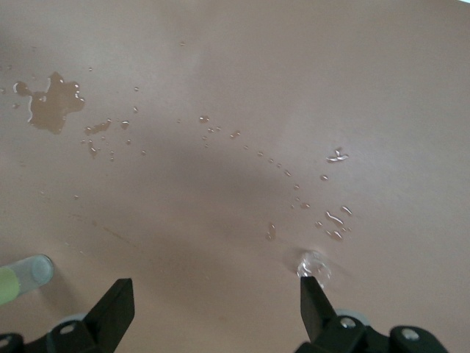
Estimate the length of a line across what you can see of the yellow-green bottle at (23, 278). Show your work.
Physical span ~ 7.0 cm
Edge pixels: (17, 261), (29, 291)
Span in pixels = sqrt((29 - 17)**2 + (291 - 261)**2) = 32 px
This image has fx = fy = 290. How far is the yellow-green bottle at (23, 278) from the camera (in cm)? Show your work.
Distance = focal length * physical span / span in pixels = 290 * 7.0 / 32 = 63.4 cm
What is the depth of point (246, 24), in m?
0.52
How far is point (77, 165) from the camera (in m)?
0.63
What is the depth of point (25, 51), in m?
0.65
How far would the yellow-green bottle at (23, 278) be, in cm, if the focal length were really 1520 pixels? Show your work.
Distance = focal length * physical span / span in pixels = 1520 * 7.0 / 32 = 332.5 cm
